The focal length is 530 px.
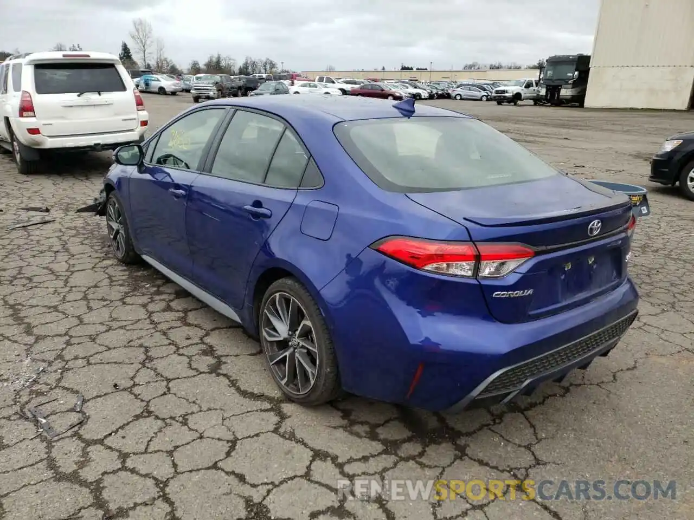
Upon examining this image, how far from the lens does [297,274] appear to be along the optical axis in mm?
2631

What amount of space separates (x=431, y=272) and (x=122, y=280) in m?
3.42

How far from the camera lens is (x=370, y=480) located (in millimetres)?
2381

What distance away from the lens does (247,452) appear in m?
2.53

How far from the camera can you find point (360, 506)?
2.23 meters

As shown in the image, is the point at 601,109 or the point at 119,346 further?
the point at 601,109

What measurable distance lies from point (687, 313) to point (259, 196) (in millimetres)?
3462

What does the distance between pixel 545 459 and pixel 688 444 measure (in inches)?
30.1

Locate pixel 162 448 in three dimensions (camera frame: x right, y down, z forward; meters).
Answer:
(-0.88, 0.91, 2.55)

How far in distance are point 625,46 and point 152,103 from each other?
94.4 ft

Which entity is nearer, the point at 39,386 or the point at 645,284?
the point at 39,386

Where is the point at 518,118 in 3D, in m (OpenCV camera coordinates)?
(8.38, -6.92, 25.94)

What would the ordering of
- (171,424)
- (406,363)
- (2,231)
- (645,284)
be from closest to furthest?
(406,363) → (171,424) → (645,284) → (2,231)

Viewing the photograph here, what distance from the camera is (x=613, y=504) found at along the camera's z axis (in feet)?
7.44

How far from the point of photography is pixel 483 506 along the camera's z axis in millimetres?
2256

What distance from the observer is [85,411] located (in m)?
2.82

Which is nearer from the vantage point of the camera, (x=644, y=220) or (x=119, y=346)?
(x=119, y=346)

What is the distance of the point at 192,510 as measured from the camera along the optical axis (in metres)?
2.19

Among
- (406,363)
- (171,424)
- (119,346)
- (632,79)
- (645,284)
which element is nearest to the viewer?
(406,363)

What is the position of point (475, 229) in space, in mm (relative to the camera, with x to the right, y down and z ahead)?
(525, -123, 2166)

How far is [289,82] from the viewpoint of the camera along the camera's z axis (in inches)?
1425

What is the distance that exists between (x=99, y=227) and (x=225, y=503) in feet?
16.3

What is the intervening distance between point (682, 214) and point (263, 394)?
6.93 meters
